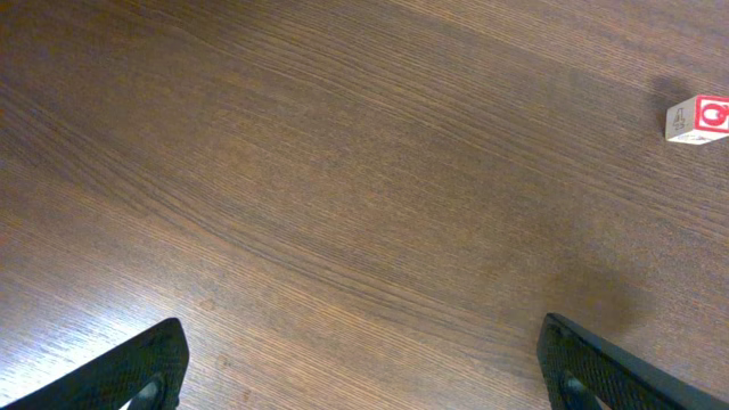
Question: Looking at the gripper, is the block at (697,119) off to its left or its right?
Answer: Right, no doubt.

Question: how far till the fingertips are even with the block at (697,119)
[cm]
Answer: Roughly 22.4 centimeters.

